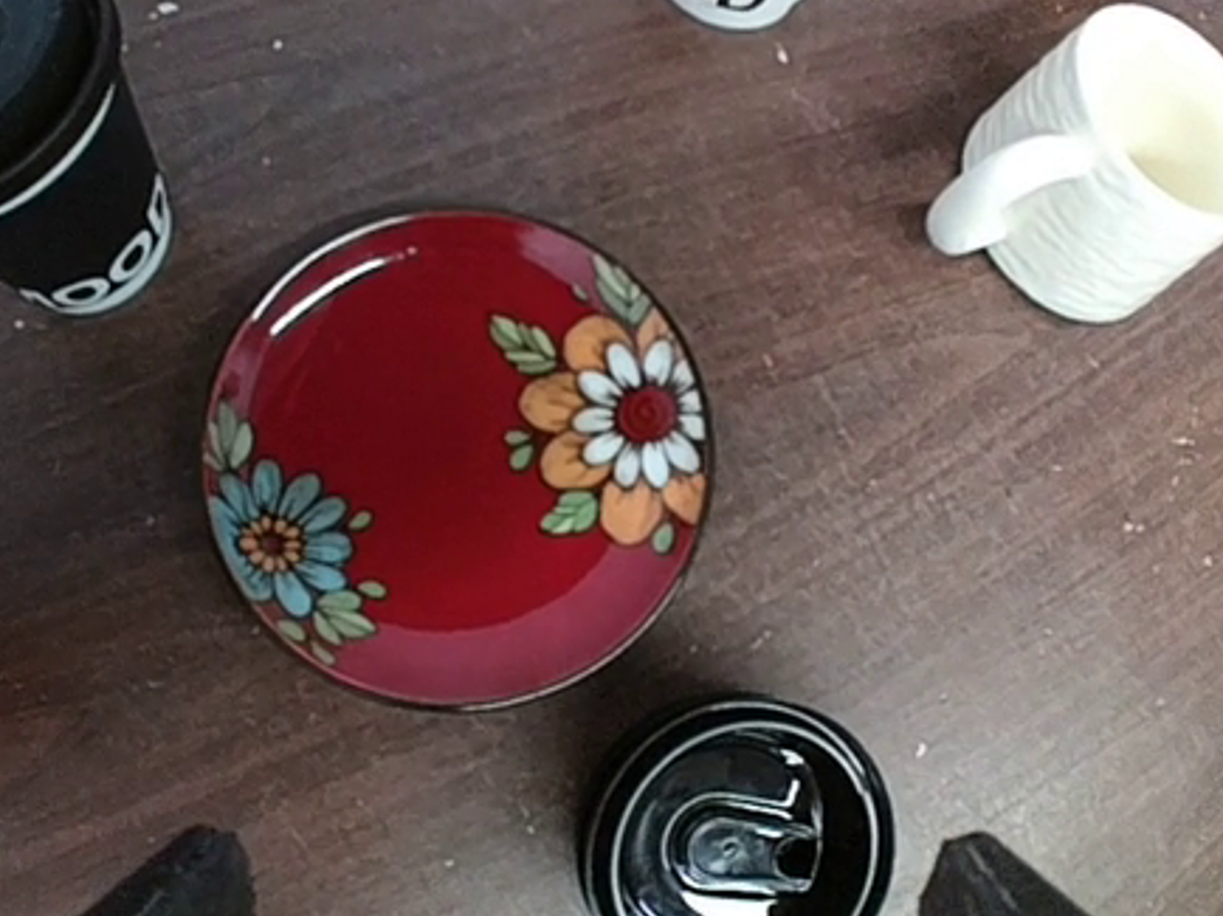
Q: Would the red plate make it through a 10 cm-wide passage? True or false?
A: False.
Q: In terms of distance to the camera, which is greater: the black lid at (739, 827) or the red plate?
A: The farther one is the red plate.
